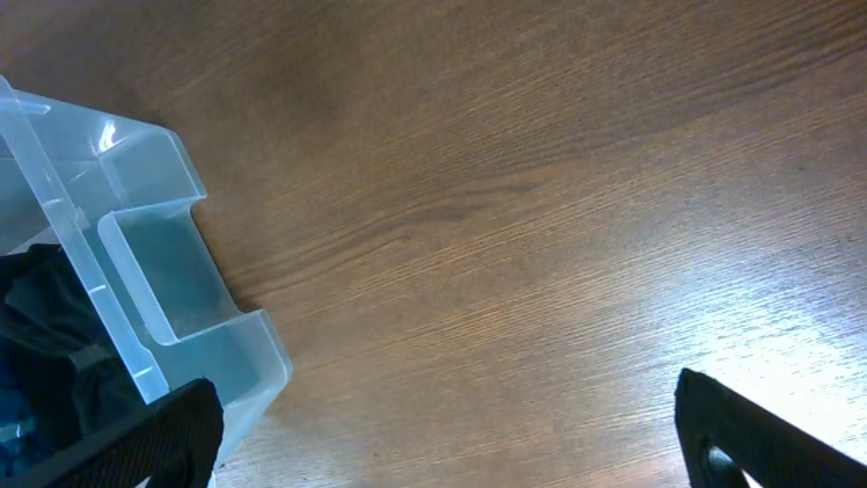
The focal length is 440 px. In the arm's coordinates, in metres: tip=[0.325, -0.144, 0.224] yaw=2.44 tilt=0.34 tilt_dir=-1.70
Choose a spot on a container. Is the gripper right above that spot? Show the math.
Container: at (100, 183)
Spot straight below the gripper: (491, 245)
Error right in the image ≈ -0.332 m
Error up in the image ≈ 0.043 m
Image right, in the arm's axes = (cos(yaw), sin(yaw)) = (cos(2.44), sin(2.44)) = (-0.764, 0.645)
Image up, in the arm's axes = (-sin(yaw), cos(yaw)) = (-0.645, -0.764)
Move = error right · image right + error up · image up = -0.332 · (-0.764, 0.645) + 0.043 · (-0.645, -0.764) = (0.226, -0.247) m
Target = tip + move = (0.325, -0.144) + (0.226, -0.247) = (0.551, -0.391) m
Length of the move = √(0.226² + (-0.247)²) = 0.335 m
Lined up (within 0.02 m)? 0.335 ≥ 0.02, so no
